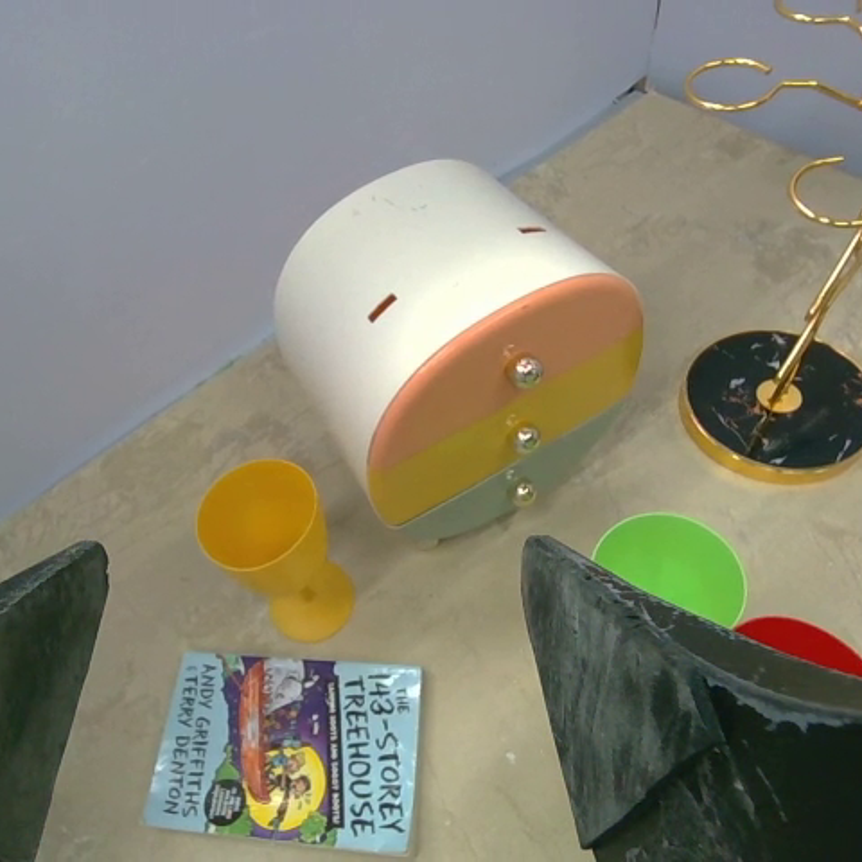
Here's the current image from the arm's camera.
With columns numbered from the right edge, is the column shift that would bring the red bowl at column 791, row 636 to the centre negative or positive?
positive
Would the test x > width / 2 evaluate to true for the red bowl at column 791, row 636?
yes
